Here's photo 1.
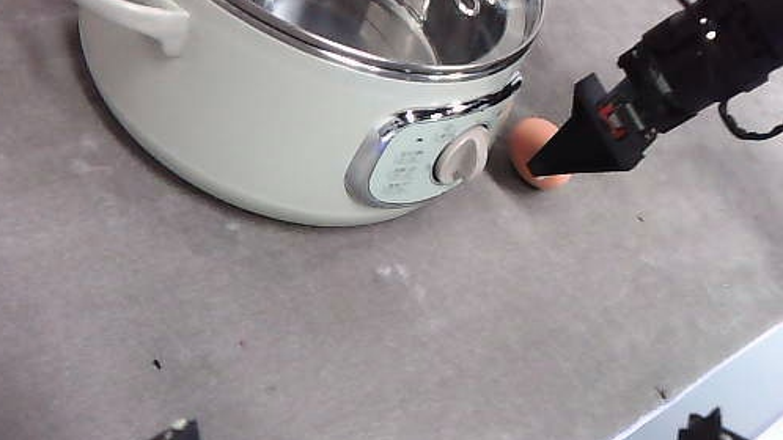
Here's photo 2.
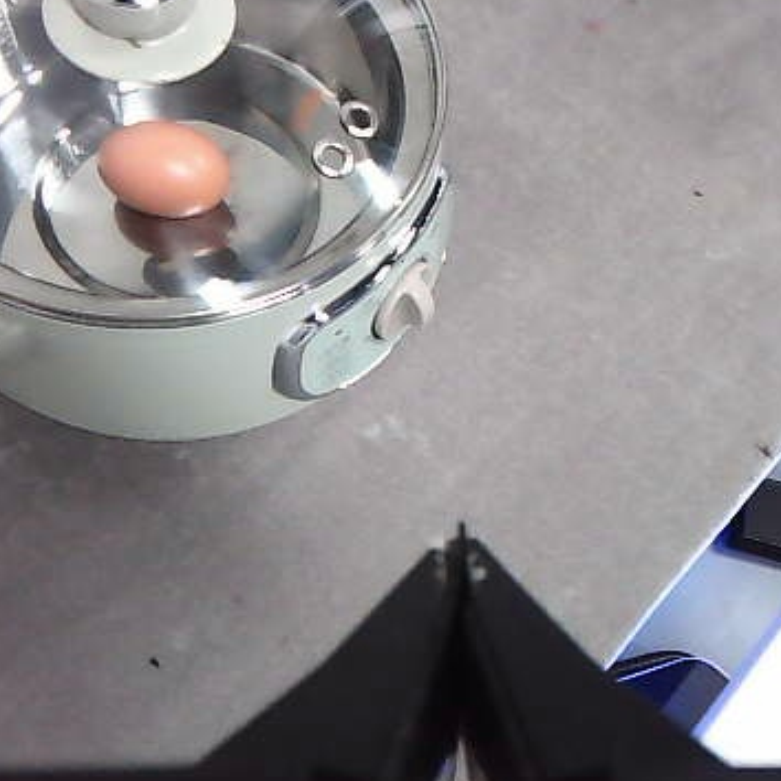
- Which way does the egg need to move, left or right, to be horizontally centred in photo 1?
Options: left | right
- left
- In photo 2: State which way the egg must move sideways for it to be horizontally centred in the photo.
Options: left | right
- right
